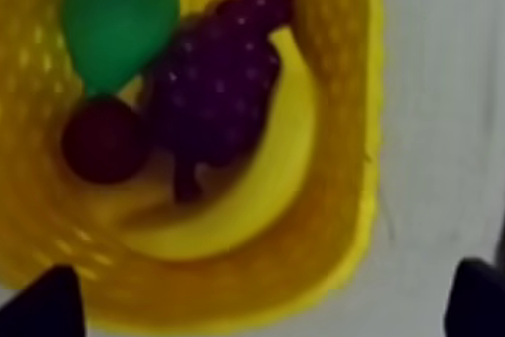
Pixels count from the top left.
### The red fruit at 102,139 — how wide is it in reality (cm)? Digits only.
4.9

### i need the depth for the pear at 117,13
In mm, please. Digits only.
304

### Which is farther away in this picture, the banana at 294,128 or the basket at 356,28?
banana

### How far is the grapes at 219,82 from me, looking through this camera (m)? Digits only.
0.317

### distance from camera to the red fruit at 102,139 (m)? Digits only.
0.321

